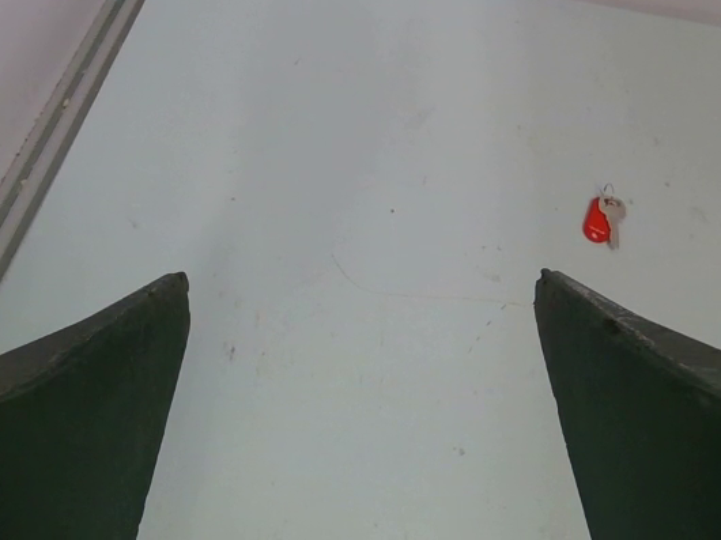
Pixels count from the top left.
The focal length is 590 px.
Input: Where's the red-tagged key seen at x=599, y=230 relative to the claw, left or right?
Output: Right.
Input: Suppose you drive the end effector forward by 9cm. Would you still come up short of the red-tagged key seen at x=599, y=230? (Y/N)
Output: Y.
